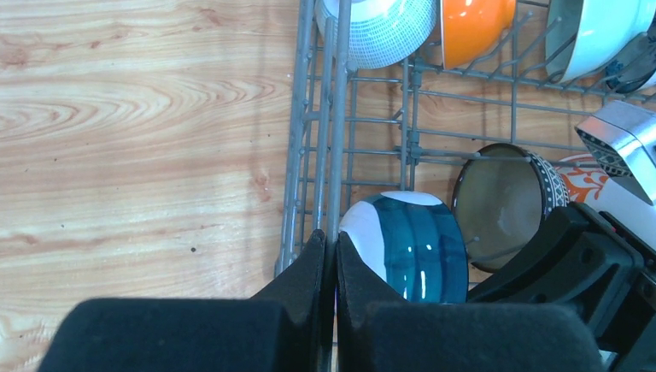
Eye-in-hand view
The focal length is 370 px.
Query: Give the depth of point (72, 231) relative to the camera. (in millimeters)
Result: 333 mm or so.
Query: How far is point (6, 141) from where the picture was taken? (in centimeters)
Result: Its depth is about 33.3 cm.
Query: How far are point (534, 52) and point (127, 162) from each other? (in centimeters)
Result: It's about 45.7 cm.
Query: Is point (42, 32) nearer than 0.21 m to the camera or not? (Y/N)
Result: N
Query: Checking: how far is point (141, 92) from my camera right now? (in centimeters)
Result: 35.7 cm from the camera.
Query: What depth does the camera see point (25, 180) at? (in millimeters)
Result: The depth is 332 mm.
